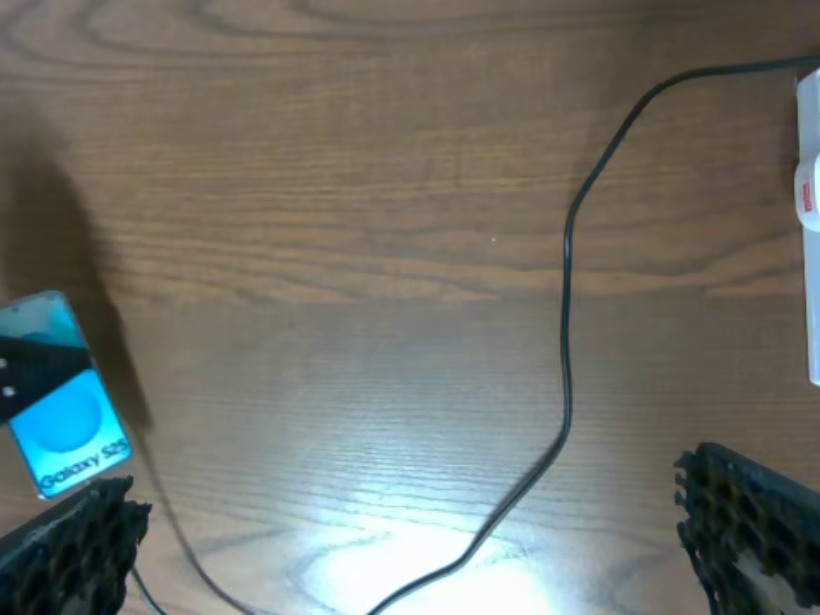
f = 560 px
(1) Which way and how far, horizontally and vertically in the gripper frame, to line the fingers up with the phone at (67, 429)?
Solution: left 0.244 m; down 0.189 m
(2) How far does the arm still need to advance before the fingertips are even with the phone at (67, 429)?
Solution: ~0.268 m
